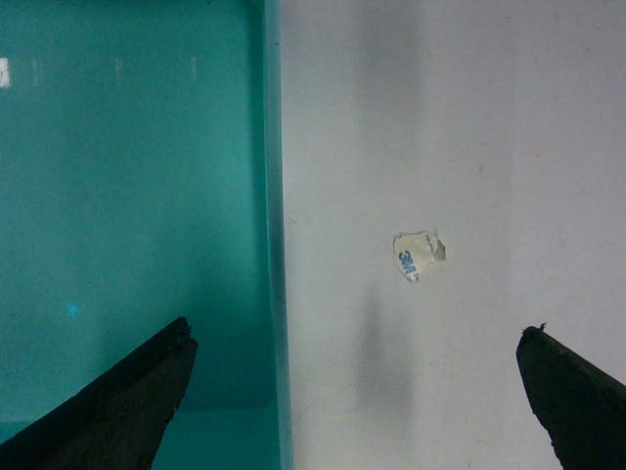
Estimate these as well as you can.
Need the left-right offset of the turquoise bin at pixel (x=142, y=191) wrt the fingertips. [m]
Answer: It's 0.108 meters to the left.
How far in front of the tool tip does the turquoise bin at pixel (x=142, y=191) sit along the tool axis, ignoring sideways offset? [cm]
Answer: 11.9 centimeters from the fingertips.
